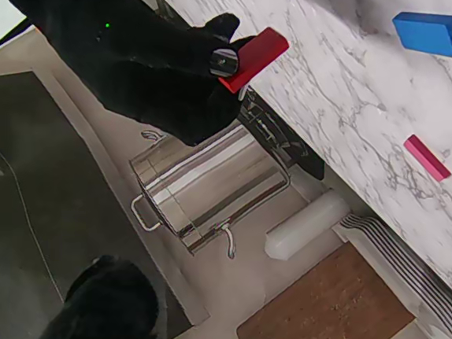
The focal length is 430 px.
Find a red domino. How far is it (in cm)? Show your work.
Location: (261, 51)
Edge pixels: (223, 83), (280, 34)
Apparent span = √((280 − 223)² + (83 − 34)²) = 75 px
True span ≈ 4.3 cm
Distance from the camera = focal length × true span ÷ apparent span = 430 × 4.3 ÷ 75 = 24.7 cm
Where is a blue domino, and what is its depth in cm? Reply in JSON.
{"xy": [429, 33], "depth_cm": 22.1}
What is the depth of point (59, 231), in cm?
82.3
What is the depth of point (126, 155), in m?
0.89
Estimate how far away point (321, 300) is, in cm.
69.7
